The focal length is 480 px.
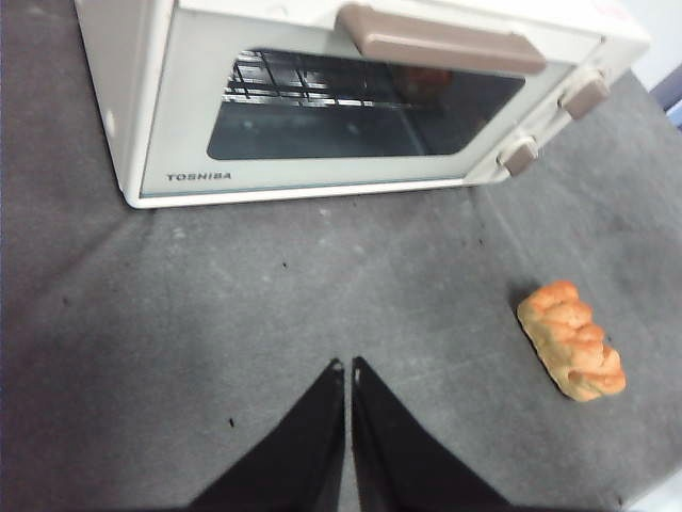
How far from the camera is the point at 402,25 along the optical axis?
0.234m

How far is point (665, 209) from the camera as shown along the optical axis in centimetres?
70.8

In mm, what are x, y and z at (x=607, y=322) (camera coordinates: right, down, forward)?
(274, 70, 516)

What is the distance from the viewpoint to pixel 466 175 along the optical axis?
464mm

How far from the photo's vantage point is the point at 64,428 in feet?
0.847

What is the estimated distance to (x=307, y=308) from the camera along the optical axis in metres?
0.361

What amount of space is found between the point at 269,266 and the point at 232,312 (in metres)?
0.048

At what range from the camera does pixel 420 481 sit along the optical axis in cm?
7.0

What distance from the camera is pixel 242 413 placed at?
11.90 inches

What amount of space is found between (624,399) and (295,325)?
0.335m

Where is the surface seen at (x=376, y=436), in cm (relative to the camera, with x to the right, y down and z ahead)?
(0.5, 3.0, 8.1)

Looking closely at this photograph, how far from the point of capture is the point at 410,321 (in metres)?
0.398

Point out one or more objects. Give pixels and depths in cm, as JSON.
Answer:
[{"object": "bread", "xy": [573, 340], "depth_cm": 41.1}, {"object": "handle", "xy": [439, 41], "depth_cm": 24.1}]

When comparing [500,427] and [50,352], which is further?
[500,427]

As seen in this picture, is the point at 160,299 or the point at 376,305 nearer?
the point at 160,299

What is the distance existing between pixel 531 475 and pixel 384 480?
0.358 meters

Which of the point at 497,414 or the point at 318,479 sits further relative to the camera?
the point at 497,414

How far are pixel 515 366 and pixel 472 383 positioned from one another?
55mm
